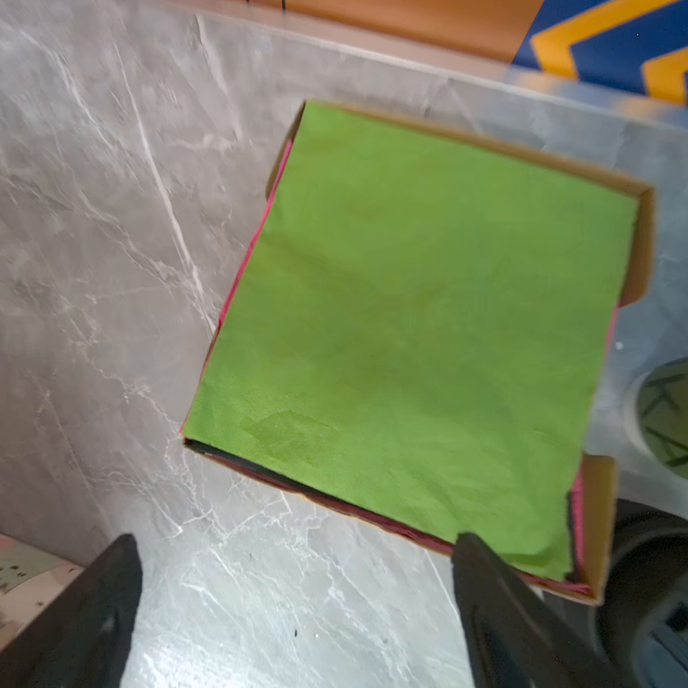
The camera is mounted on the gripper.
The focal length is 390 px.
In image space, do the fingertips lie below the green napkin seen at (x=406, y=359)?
yes
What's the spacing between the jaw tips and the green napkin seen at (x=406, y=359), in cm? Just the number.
14.1
